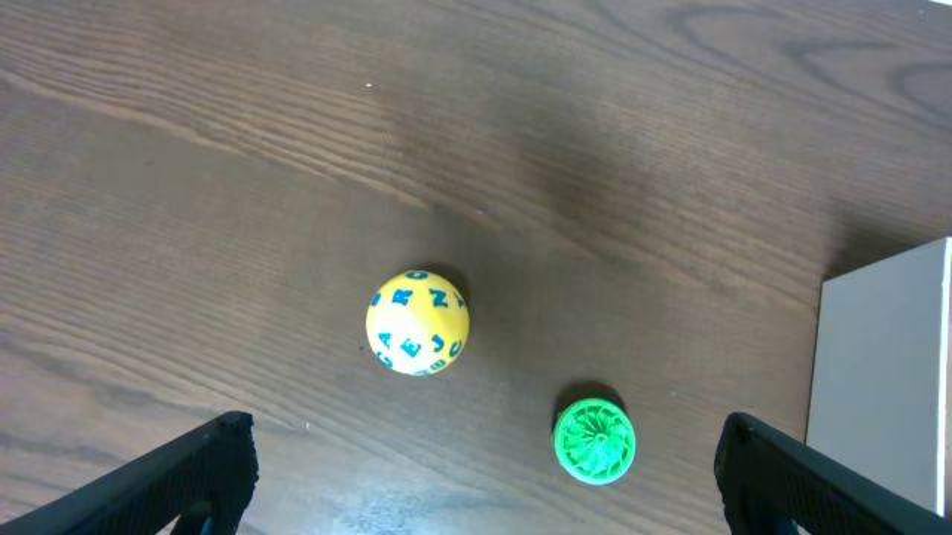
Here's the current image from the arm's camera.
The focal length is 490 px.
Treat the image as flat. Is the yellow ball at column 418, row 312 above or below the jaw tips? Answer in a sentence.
The yellow ball at column 418, row 312 appears above the jaw tips in the image.
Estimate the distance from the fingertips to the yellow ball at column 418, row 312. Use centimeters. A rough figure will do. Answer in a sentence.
Measured at the fingertips, my distance to the yellow ball at column 418, row 312 is 20 cm.
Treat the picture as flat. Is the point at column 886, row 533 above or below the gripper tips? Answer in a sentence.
In the picture, the point at column 886, row 533 is below the gripper tips.
